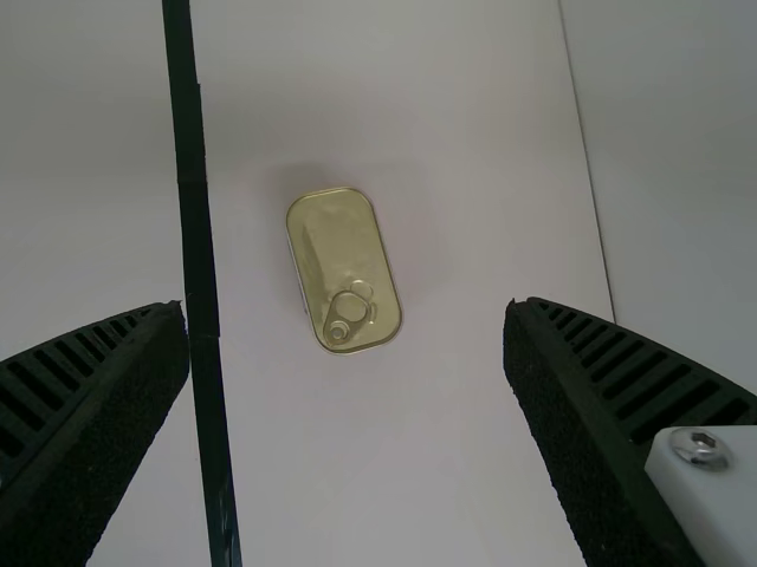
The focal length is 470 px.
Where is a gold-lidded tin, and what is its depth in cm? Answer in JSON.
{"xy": [332, 227], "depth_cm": 28.4}
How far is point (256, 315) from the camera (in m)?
0.313
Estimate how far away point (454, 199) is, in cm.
35.5
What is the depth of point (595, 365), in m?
0.086
